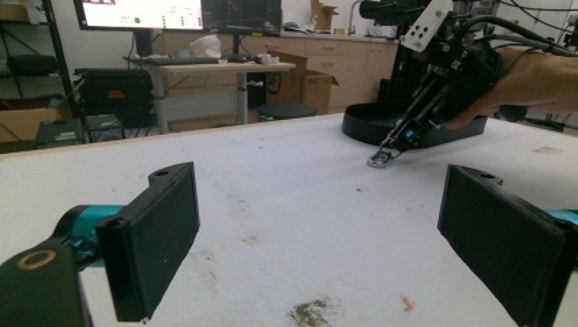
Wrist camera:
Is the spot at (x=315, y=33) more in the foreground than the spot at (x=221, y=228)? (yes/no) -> no
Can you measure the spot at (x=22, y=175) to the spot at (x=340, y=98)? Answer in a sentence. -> The Euclidean distance from the spot at (x=22, y=175) to the spot at (x=340, y=98) measures 2.734 m.
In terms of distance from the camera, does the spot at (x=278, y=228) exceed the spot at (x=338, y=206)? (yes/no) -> no
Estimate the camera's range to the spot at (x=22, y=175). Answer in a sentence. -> The camera is separated from the spot at (x=22, y=175) by 0.301 m.
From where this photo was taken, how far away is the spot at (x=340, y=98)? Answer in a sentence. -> From the viewpoint of this photo, the spot at (x=340, y=98) is 2.848 m away.
